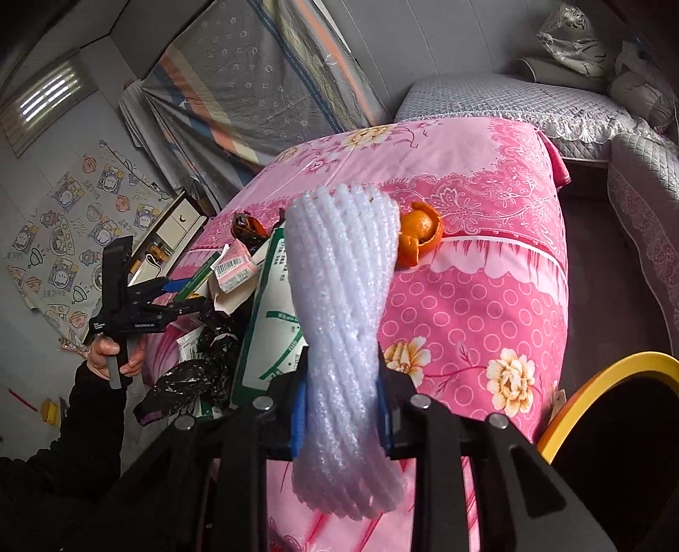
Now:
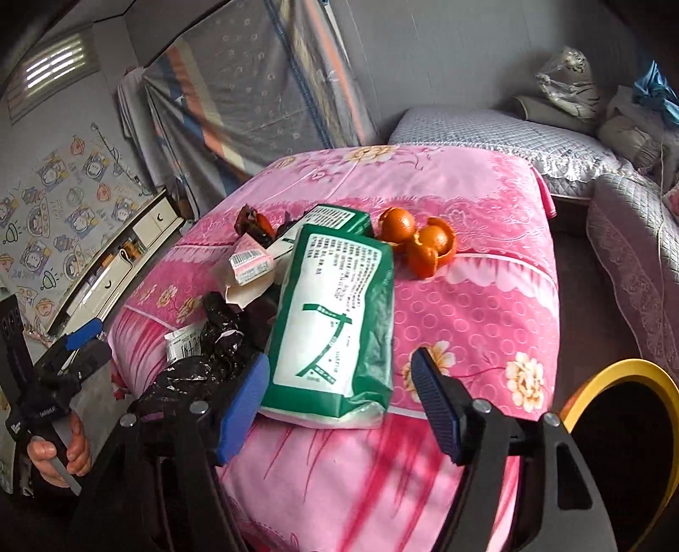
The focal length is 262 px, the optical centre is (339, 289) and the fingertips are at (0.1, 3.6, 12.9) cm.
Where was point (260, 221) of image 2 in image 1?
[253, 223]
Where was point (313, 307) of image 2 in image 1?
[275, 314]
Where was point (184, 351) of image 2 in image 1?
[192, 353]
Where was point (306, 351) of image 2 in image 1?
[268, 356]
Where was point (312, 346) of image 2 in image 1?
[273, 351]
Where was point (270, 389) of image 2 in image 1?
[238, 391]
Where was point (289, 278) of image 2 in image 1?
[260, 285]
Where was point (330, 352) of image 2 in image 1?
[290, 356]
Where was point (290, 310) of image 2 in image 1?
[257, 317]
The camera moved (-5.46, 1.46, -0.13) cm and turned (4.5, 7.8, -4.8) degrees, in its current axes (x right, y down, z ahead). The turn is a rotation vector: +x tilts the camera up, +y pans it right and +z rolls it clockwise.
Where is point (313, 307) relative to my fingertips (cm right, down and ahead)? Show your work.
In image 1: (275, 314)
Lens distortion: small
Corrected for the turn = (275, 314) rotated by (-4.5, -7.8, 4.8) degrees = (232, 329)
Disparity in x = 232 − 313 = -81 px
Pixels from centre = 232 − 339 = -107 px
Depth = (focal length × move right − pixels from centre × move ahead) / disparity = (262 × (-5.46) − (-107) × (-0.13)) / (-81) = (-1430.52 − 13.91) / (-81) = -1444.43 / (-81) = 17.8 cm
Right of the camera = (x − centre x) × depth / focal length = (313 − 339) × 17.8 / 262 = -1.8 cm
Down from the camera = (y − centre y) × depth / focal length = (307 − 289) × 17.8 / 262 = 1.2 cm
Offset = (right, down, depth) − fingertips = (-1.8, 1.2, 17.8) − (0.1, 3.6, 12.9) = (-1.9, -2.4, 4.9) cm
Between the fingers? no
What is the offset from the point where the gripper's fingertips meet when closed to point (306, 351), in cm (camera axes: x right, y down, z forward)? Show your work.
In image 1: (268, 356)
Lens distortion: small
Corrected for the turn = (268, 356) rotated by (-4.5, -7.8, 4.8) degrees = (219, 374)
Disparity in x = 219 − 306 = -87 px
Pixels from centre = 219 − 339 = -120 px
Depth = (focal length × move right − pixels from centre × move ahead) / disparity = (262 × (-5.46) − (-120) × (-0.13)) / (-87) = (-1430.52 − 15.6) / (-87) = -1446.12 / (-87) = 16.6 cm
Right of the camera ≈ -2.2 cm
Down from the camera ≈ 4.1 cm
Offset = (right, down, depth) − fingertips = (-2.2, 4.1, 16.6) − (0.1, 3.6, 12.9) = (-2.3, 0.5, 3.7) cm
Between the fingers? no
